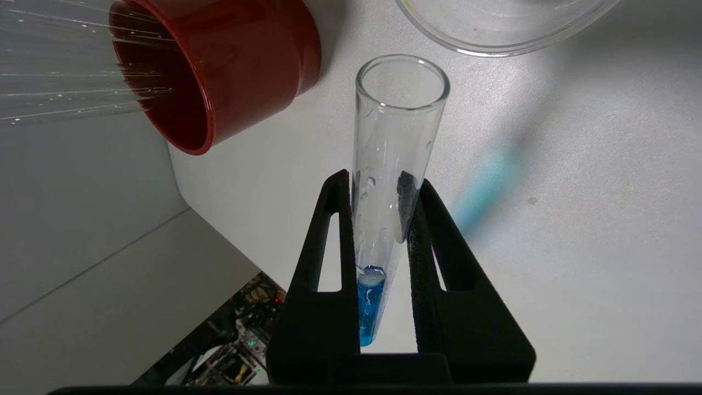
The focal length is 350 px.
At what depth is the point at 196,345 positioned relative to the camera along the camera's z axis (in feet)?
8.121

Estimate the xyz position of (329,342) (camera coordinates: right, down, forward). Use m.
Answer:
(-0.004, 0.030, 0.071)

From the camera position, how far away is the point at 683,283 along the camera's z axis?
0.528 feet

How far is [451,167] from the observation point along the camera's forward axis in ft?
0.683

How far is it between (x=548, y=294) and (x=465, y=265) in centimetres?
15.8

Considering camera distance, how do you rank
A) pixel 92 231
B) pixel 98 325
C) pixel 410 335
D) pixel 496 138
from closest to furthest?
1. pixel 496 138
2. pixel 410 335
3. pixel 92 231
4. pixel 98 325

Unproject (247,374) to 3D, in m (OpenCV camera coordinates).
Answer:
(-0.733, 1.317, 2.580)

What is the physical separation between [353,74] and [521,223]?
132mm

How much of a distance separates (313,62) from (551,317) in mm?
215

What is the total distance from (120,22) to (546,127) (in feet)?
0.709

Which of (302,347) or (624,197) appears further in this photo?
(624,197)

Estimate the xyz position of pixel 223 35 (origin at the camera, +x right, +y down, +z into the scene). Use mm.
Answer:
(-58, -75, 166)

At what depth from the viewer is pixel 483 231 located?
21.6cm

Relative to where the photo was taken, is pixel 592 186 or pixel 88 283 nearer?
pixel 592 186

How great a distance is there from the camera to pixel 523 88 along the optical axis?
0.162m

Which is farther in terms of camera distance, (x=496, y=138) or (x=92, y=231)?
(x=92, y=231)

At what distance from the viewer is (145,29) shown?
0.612 ft

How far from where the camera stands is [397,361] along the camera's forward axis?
2.47 inches

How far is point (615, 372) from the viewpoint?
207 mm

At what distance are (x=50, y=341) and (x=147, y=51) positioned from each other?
0.475 meters

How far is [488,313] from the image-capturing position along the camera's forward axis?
2.93 inches

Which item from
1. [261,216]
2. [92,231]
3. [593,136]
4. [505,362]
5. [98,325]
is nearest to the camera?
[505,362]

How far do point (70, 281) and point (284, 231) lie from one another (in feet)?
0.988
